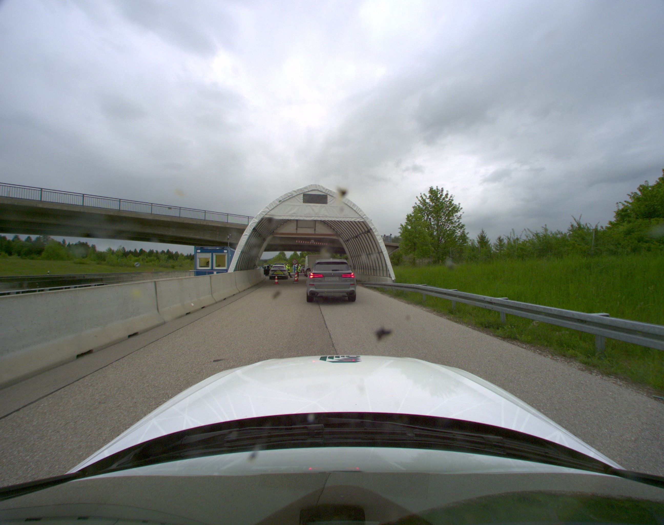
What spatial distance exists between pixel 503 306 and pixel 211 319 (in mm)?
7388

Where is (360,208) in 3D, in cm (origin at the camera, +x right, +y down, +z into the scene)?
(161, -349, 1679)

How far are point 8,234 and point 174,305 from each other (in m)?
39.2

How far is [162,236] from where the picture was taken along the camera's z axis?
3204cm

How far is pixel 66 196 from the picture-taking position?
22.2 m

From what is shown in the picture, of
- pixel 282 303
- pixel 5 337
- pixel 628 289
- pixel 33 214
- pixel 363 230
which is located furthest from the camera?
pixel 33 214

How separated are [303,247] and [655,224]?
39116 mm

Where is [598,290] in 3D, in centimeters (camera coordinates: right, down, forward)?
(564, 63, 536)

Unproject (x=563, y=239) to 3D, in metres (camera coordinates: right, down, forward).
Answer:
(12.53, -1.19, 13.73)

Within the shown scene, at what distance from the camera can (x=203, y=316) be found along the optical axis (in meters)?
7.32

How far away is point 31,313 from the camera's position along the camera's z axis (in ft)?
12.2

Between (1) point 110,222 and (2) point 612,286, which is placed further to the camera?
(1) point 110,222

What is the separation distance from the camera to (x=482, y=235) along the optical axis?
56642 millimetres

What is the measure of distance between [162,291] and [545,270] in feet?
39.1

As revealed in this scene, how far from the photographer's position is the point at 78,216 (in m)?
23.9

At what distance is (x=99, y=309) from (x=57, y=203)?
2686 centimetres

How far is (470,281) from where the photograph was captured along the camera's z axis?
10.4m

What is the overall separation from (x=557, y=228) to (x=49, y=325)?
22.6 meters

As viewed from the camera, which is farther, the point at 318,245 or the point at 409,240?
the point at 318,245

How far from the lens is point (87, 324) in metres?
4.57

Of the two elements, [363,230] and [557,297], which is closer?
[557,297]

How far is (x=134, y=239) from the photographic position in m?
34.4

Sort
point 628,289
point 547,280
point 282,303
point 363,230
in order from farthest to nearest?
point 363,230
point 282,303
point 547,280
point 628,289
